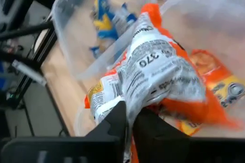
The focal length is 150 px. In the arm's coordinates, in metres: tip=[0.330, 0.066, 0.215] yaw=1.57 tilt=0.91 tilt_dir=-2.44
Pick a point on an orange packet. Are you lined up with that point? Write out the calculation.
Orange packet: pixel (214, 78)
Going straight down, the gripper lands at: (196, 118)
Error right in the picture ≈ 0.043 m
Error up in the picture ≈ 0.061 m
Picture right, in the arm's axes = (cos(yaw), sin(yaw)) = (cos(1.57), sin(1.57)) = (0.001, 1.000)
Picture up, in the arm's axes = (-sin(yaw), cos(yaw)) = (-1.000, 0.001)
Move = error right · picture right + error up · picture up = 0.043 · (0.001, 1.000) + 0.061 · (-1.000, 0.001) = (-0.061, 0.043) m
New position = tip + move = (0.330, 0.066) + (-0.061, 0.043) = (0.269, 0.109) m
Distance to move = √((-0.061)² + 0.043²) = 0.075 m
Lined up (within 0.02 m)? 0.075 ≥ 0.02, so no
